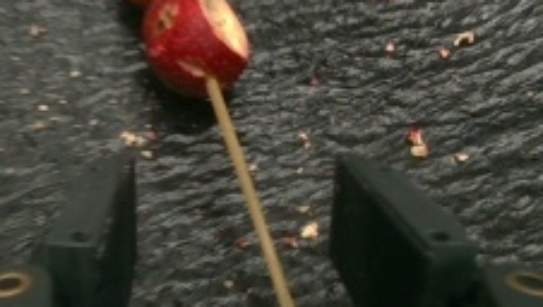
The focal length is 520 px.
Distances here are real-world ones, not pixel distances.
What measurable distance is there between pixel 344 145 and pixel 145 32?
0.215 feet

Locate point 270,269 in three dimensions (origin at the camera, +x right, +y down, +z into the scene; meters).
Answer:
(-0.001, 0.028, 0.125)

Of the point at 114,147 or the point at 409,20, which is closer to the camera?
the point at 114,147

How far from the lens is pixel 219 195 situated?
0.456 ft

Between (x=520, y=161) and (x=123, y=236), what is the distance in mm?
119

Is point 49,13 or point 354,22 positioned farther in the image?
point 354,22

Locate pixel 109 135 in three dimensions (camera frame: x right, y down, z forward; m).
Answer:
(-0.045, -0.005, 0.139)

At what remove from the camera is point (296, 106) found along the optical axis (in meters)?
0.159

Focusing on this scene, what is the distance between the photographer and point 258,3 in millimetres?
176

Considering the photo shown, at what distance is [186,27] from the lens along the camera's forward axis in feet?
0.450

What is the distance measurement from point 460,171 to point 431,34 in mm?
50

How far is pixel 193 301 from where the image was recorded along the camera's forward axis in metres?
0.119

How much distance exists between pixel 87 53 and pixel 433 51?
0.357ft

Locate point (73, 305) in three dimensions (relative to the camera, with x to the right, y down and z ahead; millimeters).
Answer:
(-27, 21, 68)

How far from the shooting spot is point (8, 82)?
5.33 inches

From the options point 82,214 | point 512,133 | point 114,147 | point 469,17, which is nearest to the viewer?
point 82,214

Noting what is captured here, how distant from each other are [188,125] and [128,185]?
0.059 meters

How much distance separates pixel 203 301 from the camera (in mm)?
120

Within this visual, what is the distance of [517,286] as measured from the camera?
0.073 metres

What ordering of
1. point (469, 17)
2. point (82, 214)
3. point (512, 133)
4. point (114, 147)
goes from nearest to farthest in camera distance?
point (82, 214)
point (114, 147)
point (512, 133)
point (469, 17)

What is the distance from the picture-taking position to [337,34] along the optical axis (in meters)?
0.175

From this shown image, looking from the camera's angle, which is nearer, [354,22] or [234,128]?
[234,128]
